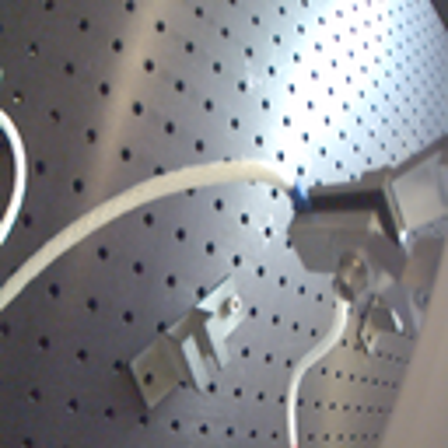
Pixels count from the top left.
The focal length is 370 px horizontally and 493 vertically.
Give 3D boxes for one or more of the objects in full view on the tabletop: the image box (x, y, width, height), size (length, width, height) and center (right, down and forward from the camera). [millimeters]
- metal bracket: [130, 276, 115, 134], [87, 34, 29], [-16, 62, 238] mm

